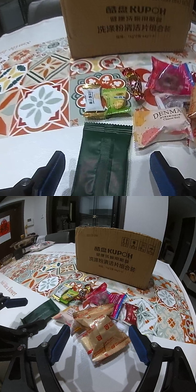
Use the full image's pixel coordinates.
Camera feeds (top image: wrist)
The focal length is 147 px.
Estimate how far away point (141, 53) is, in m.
0.26
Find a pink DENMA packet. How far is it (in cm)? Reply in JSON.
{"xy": [161, 126], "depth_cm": 13.1}
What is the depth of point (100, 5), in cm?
17.4
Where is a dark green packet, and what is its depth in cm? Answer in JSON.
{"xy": [103, 162], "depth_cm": 13.1}
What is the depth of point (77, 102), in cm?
18.8
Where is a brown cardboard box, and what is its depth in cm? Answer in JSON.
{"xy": [127, 12], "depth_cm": 18.8}
